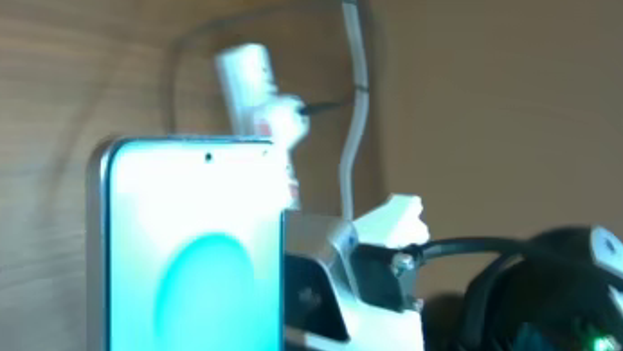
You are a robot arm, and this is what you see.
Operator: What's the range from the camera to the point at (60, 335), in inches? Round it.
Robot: The camera is 15 in from the point at (60, 335).
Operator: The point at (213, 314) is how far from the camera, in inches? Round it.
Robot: Maybe 7 in.
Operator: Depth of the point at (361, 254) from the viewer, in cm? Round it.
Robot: That's 21 cm.
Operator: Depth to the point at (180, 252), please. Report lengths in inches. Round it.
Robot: About 6 in.
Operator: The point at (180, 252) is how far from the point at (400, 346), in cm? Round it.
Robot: It's about 10 cm.
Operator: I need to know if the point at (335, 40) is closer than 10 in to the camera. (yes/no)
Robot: no
